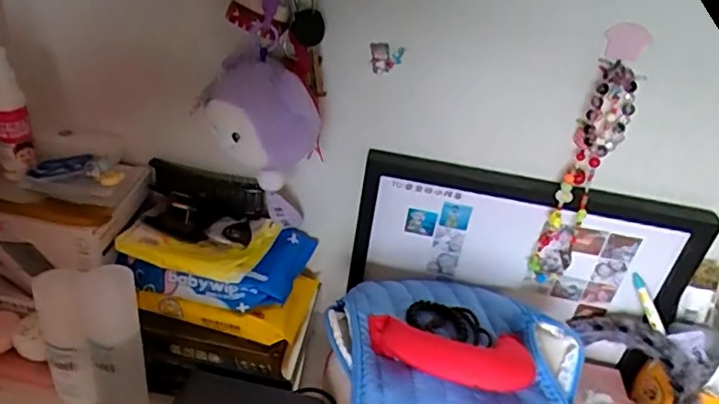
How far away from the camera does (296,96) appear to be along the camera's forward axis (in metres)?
0.450

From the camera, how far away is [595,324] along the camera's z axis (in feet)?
1.964

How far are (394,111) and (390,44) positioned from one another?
0.082m

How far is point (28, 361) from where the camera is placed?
0.563 m

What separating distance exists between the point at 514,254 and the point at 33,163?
480mm

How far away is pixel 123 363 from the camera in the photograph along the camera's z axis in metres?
0.505

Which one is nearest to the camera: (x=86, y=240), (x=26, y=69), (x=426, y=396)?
(x=426, y=396)

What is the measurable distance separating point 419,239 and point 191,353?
0.829 ft

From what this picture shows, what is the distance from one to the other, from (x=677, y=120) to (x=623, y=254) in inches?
5.40

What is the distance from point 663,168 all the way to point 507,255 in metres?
0.160

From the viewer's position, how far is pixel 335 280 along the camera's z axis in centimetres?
67.3

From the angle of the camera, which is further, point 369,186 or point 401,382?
point 369,186

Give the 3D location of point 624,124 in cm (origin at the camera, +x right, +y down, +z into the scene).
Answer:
(22.3, -6.5, 50.4)

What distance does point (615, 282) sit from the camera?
59.2 cm

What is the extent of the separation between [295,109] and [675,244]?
37.3 cm

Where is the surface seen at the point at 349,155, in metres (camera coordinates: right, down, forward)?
(-0.010, -0.048, 0.609)

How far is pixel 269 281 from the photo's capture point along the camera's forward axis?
557 millimetres

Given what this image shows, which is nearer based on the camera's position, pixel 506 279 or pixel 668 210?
pixel 668 210

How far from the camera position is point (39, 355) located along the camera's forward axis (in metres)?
0.555

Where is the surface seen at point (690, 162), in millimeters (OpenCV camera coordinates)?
(289, -35, 528)

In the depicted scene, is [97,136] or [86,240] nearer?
[86,240]

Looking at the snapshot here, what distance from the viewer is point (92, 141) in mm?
616

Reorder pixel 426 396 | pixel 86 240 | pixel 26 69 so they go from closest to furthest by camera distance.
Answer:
pixel 426 396 < pixel 86 240 < pixel 26 69
